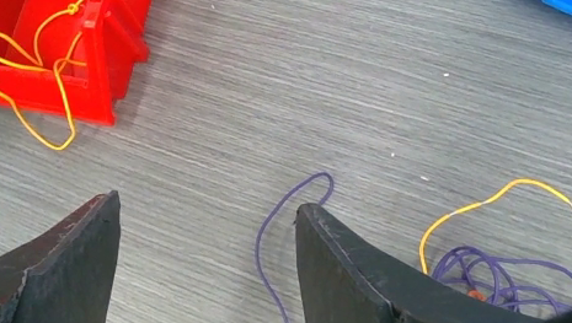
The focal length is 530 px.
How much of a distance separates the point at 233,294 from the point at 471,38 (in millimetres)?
206

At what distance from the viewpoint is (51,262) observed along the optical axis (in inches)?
3.58

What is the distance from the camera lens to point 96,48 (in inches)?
10.92

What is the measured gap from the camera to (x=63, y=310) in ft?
0.303

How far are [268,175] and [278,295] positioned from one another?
0.230ft

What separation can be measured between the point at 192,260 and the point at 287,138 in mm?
93

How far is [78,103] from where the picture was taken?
303 millimetres

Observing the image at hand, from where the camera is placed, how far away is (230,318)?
301 mm

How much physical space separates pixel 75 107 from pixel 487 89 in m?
0.241

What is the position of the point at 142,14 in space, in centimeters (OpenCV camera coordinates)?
(-9.7, -9.9, 34.5)

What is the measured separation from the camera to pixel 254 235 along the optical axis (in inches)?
12.27

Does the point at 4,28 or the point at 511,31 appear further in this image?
the point at 4,28

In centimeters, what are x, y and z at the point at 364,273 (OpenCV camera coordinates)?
(1.3, 1.9, 9.5)

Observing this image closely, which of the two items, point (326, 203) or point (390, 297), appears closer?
point (390, 297)

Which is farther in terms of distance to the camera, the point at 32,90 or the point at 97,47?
the point at 32,90

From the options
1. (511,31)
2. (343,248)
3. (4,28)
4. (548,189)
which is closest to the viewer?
(343,248)

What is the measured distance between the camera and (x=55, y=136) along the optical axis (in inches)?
13.42

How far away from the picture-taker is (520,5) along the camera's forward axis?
33.4 centimetres

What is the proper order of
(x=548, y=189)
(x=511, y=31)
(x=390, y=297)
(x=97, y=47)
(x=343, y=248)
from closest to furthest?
(x=390, y=297), (x=343, y=248), (x=97, y=47), (x=548, y=189), (x=511, y=31)

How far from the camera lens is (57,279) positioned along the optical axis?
0.089 meters

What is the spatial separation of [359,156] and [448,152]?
49mm

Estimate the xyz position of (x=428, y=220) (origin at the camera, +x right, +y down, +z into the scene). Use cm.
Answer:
(7.7, 3.2, 30.5)

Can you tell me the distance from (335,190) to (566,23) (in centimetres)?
16.5
